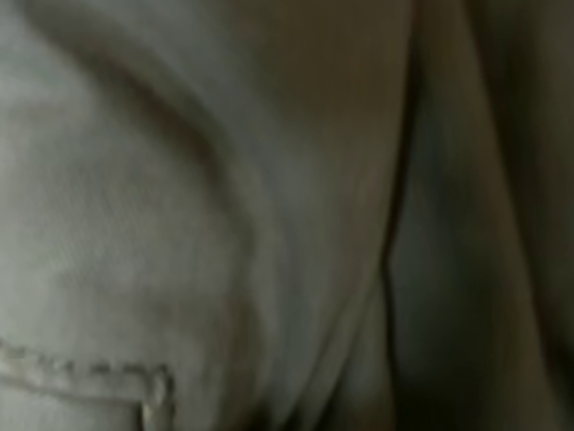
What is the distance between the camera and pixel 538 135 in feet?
0.275

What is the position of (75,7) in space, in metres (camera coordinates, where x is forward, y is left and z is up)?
(0.074, 0.024, 0.024)

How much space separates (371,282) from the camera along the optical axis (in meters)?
0.086

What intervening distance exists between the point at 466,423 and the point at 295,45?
51 mm

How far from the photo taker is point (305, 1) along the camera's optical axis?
0.077 m

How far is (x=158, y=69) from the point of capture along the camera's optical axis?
0.248 ft

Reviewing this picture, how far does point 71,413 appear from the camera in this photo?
0.075 m

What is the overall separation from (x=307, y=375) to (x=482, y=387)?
0.021m

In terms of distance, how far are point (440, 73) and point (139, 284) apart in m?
0.043

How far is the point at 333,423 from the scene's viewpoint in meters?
0.086

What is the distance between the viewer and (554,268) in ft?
0.281

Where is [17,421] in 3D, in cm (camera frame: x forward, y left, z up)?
(7.6, 3.4, -2.6)

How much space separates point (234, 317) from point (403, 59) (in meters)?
0.036

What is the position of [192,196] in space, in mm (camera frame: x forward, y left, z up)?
(76, 11, 2)

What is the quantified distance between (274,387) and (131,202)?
0.029 meters

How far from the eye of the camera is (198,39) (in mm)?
75

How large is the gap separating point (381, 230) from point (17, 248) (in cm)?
4.5

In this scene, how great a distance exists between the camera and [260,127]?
0.078 m
